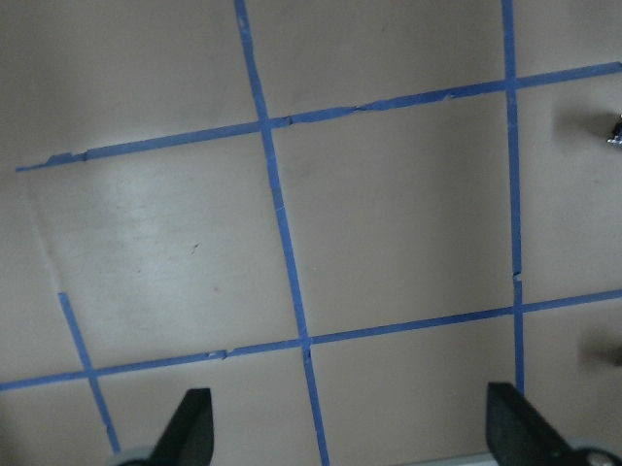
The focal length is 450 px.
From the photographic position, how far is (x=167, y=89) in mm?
423

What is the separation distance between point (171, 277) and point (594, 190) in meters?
0.446

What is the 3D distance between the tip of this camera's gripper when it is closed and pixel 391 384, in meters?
0.390

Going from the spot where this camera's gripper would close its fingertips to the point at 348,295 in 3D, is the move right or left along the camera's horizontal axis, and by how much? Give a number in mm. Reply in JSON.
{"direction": "right", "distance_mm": 26}

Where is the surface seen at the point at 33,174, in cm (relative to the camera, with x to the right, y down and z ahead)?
(-27.5, -5.8, 44.4)

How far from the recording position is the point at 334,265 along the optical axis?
0.479 m

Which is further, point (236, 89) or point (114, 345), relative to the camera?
point (114, 345)

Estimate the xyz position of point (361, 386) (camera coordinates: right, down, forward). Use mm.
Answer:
(56, 178, 524)

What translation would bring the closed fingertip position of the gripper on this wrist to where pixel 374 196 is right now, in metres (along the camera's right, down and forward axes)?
(0.051, -0.095, 0.297)

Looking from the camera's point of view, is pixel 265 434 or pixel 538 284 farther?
pixel 265 434

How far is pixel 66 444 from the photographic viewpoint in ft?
1.769

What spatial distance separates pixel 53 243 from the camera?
0.465 metres

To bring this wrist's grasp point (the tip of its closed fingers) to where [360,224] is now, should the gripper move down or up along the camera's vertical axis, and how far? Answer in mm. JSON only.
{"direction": "up", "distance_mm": 66}

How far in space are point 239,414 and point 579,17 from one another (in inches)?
21.28

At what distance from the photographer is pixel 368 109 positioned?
432 millimetres

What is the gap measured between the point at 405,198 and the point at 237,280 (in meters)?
0.195

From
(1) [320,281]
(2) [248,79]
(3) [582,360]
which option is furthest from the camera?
(3) [582,360]

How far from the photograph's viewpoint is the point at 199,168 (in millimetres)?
445

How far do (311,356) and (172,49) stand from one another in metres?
0.347

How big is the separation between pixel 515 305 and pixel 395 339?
0.137m

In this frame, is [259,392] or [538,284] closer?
[538,284]

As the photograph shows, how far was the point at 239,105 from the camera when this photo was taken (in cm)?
42.9

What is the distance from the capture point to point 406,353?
1.679 ft

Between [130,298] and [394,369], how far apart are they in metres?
0.302

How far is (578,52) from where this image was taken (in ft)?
1.380

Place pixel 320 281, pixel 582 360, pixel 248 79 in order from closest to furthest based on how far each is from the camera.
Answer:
pixel 248 79 < pixel 320 281 < pixel 582 360

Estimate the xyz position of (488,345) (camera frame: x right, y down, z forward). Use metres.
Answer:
(0.198, 0.127, 0.511)
